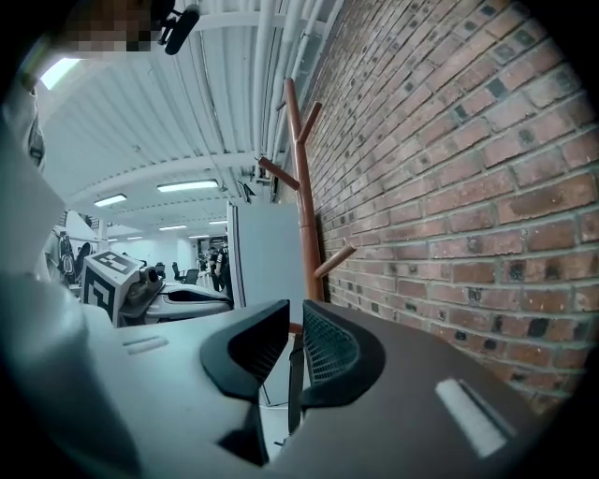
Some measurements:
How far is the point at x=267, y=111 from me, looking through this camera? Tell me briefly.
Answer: The estimated depth of the point at x=267, y=111 from the camera is 1.2 m.
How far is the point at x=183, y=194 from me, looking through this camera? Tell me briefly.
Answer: The estimated depth of the point at x=183, y=194 from the camera is 3.0 m.
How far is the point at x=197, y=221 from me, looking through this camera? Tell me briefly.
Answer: The estimated depth of the point at x=197, y=221 from the camera is 4.3 m.
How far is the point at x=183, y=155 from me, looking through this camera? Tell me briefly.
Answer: The estimated depth of the point at x=183, y=155 from the camera is 1.7 m.
